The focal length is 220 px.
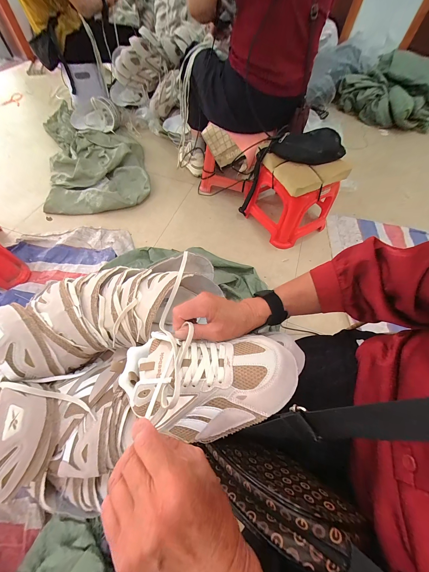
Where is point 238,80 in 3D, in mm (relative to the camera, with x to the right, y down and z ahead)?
(85, -727, 764)

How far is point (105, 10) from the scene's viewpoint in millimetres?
1308

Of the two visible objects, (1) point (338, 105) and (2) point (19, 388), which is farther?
(1) point (338, 105)

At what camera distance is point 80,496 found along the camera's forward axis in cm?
41.8

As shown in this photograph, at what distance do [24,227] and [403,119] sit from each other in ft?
7.471

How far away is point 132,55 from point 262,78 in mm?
845

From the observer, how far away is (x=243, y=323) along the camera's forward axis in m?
0.311

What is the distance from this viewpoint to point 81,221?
1.012 meters

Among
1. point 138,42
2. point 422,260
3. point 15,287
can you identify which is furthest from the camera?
point 138,42

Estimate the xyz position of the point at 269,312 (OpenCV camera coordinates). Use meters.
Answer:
(0.083, 0.040, 0.326)

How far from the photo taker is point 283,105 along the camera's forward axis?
74.6cm

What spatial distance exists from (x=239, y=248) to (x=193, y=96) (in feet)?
2.476

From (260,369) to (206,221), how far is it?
0.876 m

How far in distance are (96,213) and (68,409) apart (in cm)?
93.0

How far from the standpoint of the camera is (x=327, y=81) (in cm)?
133.3

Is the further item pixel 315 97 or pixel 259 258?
pixel 315 97

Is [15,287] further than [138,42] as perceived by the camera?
No

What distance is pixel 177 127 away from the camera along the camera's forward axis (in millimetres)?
1273

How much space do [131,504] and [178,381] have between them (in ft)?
0.384

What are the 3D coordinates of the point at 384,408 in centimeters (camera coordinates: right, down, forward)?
(13.5, 9.7, 17.2)

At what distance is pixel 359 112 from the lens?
1.451m

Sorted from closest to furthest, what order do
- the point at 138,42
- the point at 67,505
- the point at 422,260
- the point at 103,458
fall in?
the point at 422,260 → the point at 103,458 → the point at 67,505 → the point at 138,42

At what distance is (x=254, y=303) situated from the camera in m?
0.334
